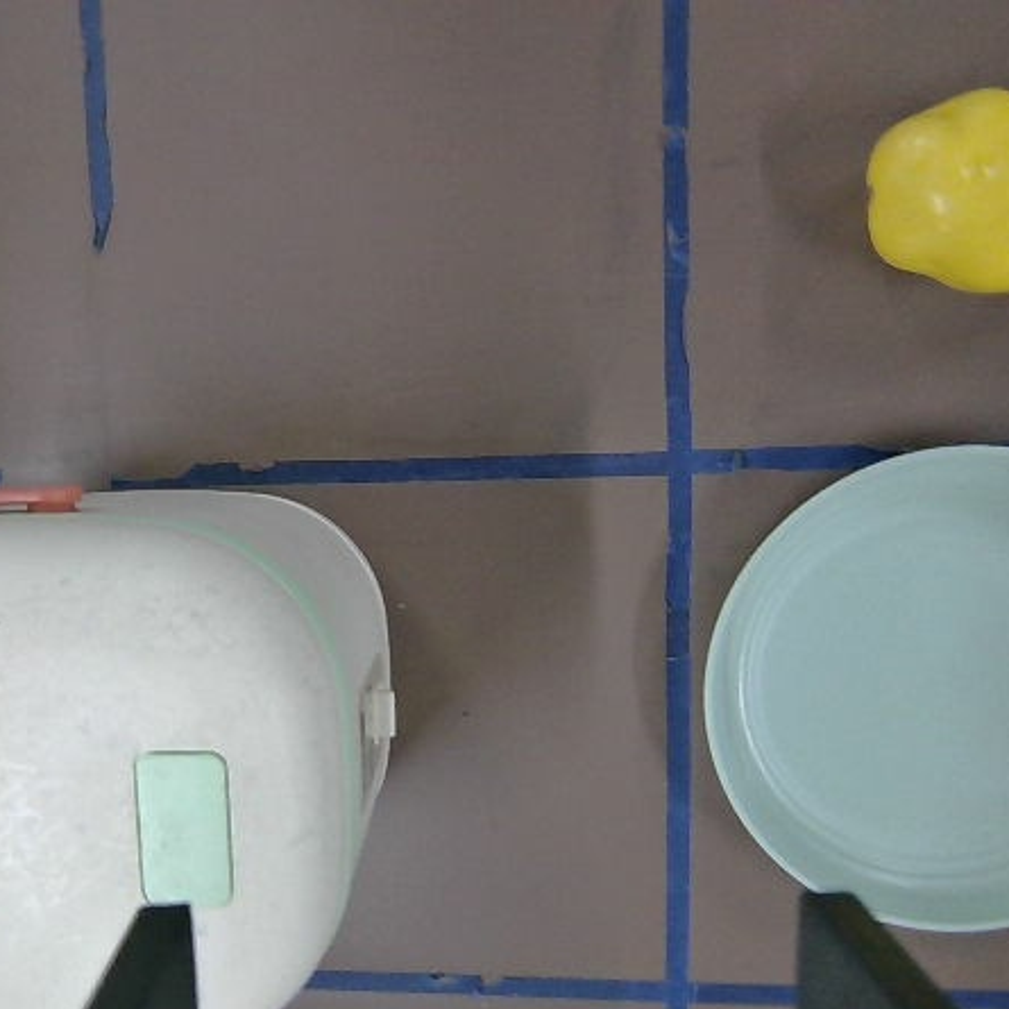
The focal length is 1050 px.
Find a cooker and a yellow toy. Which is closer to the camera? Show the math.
Cooker: pixel (23, 749), depth ~ 29.2 cm
Yellow toy: pixel (998, 187), depth ~ 37.1 cm
Depths: 29.2 < 37.1
Closer to the camera: cooker
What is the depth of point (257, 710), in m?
0.288
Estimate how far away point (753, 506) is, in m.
0.442
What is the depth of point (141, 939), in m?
0.134
